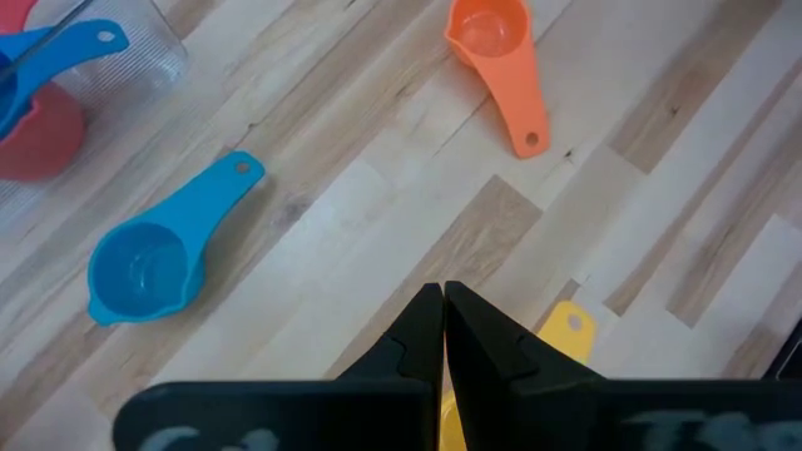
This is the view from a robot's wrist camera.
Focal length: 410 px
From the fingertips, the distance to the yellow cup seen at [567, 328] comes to 0.170 m.
